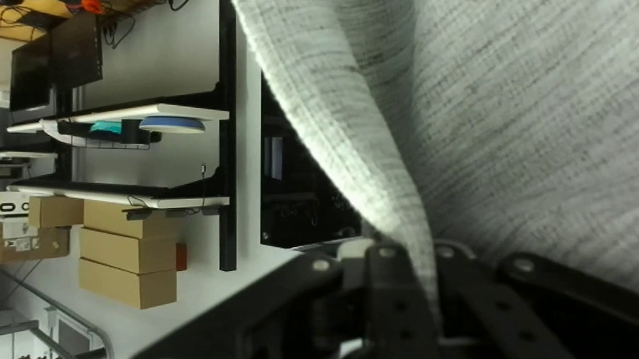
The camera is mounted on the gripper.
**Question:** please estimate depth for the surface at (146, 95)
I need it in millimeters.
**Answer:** 2367

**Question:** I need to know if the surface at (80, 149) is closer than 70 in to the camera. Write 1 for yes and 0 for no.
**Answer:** 0

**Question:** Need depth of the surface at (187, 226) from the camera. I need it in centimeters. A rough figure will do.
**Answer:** 211

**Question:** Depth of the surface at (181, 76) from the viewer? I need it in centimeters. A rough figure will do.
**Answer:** 215

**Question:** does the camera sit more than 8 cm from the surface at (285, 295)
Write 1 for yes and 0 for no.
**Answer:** 1

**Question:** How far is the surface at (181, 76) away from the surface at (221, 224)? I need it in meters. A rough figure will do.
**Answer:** 0.77

